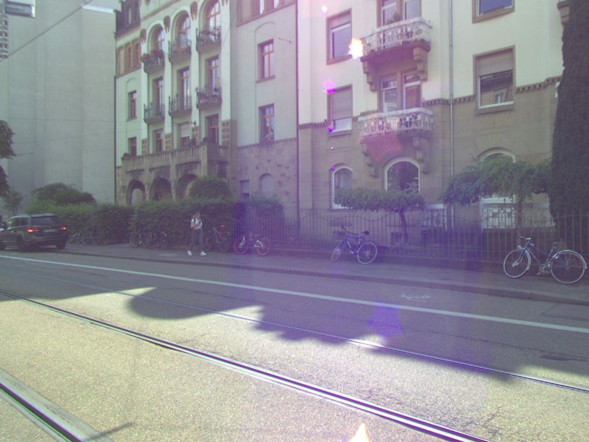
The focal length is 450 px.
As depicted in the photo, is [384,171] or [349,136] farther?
[349,136]

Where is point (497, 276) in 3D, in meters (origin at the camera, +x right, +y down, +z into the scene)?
(4.70, 1.25, 10.22)

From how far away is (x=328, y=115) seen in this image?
2199 centimetres

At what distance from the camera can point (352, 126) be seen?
68.5 feet

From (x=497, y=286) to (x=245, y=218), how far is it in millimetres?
13081

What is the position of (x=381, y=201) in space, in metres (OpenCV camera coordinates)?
(2.83, -0.60, 14.47)

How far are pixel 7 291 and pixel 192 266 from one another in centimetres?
537

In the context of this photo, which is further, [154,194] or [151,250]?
[154,194]

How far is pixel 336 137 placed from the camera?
21.6 meters

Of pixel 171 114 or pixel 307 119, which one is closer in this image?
pixel 307 119

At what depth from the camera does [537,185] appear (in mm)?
10774

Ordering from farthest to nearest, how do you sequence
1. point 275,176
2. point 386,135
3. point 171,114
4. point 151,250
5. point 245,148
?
1. point 171,114
2. point 245,148
3. point 275,176
4. point 151,250
5. point 386,135

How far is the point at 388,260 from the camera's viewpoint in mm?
12543

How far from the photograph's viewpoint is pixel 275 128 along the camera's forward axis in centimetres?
2437

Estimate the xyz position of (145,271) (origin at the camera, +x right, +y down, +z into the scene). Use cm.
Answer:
(-415, 138, 1322)

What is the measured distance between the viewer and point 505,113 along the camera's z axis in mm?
16034

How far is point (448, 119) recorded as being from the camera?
17501 millimetres

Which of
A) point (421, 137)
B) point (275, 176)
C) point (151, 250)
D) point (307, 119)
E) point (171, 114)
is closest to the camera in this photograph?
point (421, 137)

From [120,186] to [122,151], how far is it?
8.59 feet

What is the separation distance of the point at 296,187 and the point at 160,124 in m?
13.4

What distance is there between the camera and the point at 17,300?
8777mm

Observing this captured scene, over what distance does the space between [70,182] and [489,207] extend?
44.8 meters

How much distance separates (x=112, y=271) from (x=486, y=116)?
13791 mm
